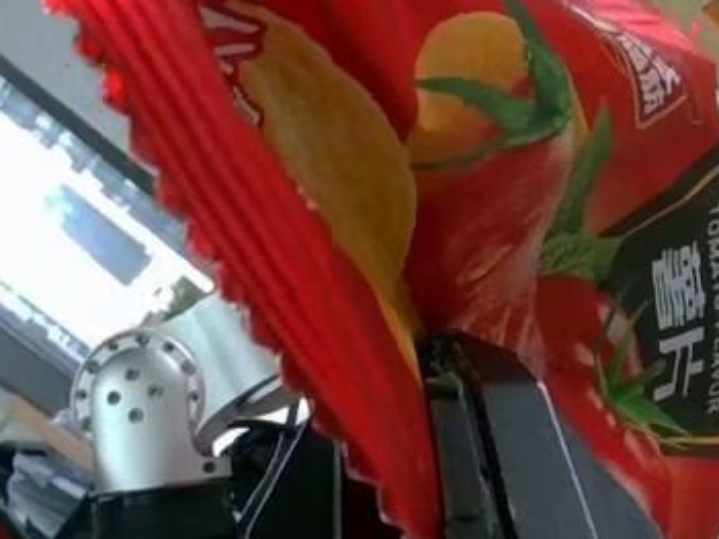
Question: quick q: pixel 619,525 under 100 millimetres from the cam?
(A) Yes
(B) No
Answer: A

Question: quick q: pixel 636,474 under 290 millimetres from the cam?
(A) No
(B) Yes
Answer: B

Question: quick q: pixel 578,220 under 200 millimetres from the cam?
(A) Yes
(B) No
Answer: A

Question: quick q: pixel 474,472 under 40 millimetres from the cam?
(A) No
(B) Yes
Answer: A

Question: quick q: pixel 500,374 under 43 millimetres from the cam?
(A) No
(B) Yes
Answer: A

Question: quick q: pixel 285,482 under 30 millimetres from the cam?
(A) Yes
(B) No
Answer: B

